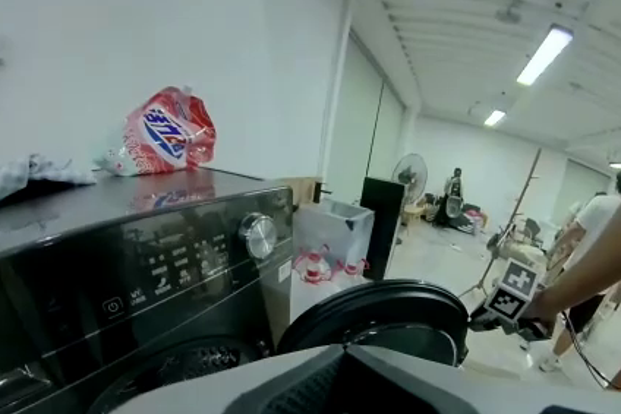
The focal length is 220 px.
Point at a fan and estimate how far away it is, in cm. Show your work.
Pixel: (409, 173)
Edges: (404, 159), (419, 197)
Size in the image = sqrt((419 - 404)**2 + (197 - 159)**2) = 41 px
Physical size ~ 67.5 cm
Depth = focal length * physical size / size in the image = 220 * 67.5 / 41 = 362.2 cm
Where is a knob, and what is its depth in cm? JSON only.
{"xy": [259, 233], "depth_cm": 30.3}
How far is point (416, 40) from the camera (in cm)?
224.2
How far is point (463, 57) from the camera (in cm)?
230.9
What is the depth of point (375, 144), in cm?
346.3
